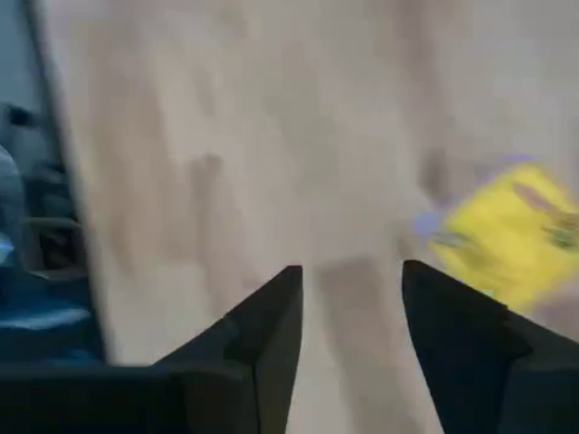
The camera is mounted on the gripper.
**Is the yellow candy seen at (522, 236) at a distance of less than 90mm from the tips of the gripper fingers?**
no

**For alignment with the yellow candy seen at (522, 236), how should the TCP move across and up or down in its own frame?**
112mm right / 38mm down

